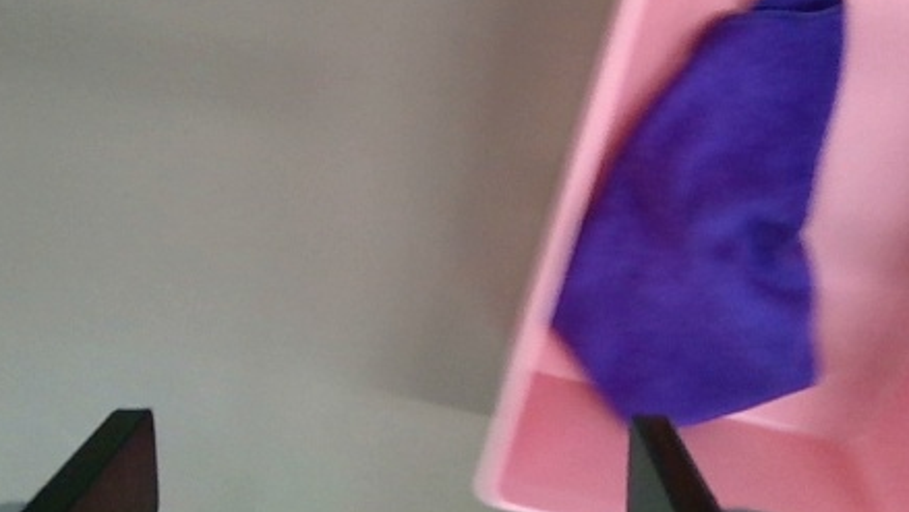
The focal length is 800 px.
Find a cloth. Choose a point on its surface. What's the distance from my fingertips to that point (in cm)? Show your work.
Where the fingertips would meet: at (401, 432), depth ≈ 16.4 cm
Cloth: at (711, 241), depth ≈ 41.6 cm
Forward = object depth - fingertip depth = 41.6 - 16.4 = 25.2 cm
Right of the fingertips ≈ 14.4 cm
Down from the fingertips ≈ -0.7 cm
Distance = sqrt(forward^2 + right^2 + down^2) = sqrt(25.2^2 + 14.4^2 + (-0.7)^2) = 29.0 cm
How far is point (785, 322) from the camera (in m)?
0.426
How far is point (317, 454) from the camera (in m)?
0.546
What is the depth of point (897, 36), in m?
0.387
